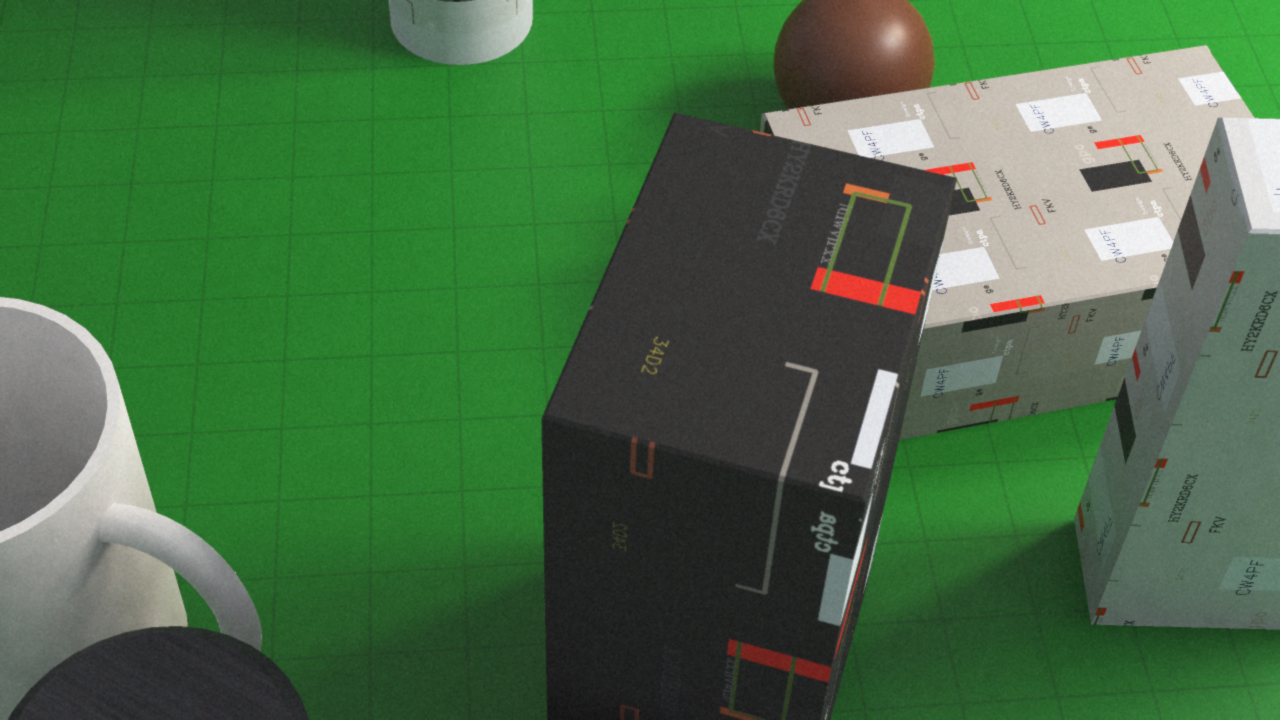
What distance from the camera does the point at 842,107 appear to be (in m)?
0.61

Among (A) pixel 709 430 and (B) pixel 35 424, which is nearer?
(A) pixel 709 430

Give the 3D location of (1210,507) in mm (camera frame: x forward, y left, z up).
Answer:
(507, -154, -40)

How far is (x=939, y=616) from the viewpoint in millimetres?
555

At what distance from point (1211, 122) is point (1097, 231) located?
0.07 meters

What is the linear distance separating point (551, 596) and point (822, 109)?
0.24m

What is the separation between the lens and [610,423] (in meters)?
0.38

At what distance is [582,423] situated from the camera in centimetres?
38.0

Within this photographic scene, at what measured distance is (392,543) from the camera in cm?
56.6

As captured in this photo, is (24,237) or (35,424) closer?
(35,424)

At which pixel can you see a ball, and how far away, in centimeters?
(851, 51), 63.9 centimeters

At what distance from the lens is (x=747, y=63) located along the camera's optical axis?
2.324ft

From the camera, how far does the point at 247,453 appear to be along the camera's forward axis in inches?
23.06

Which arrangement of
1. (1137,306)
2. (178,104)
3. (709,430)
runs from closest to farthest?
1. (709,430)
2. (1137,306)
3. (178,104)

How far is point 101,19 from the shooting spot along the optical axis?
714 millimetres

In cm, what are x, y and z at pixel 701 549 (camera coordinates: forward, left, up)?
(39.9, -1.3, -4.0)

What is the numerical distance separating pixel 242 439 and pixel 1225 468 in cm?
29.4

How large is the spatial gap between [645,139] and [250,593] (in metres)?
0.23
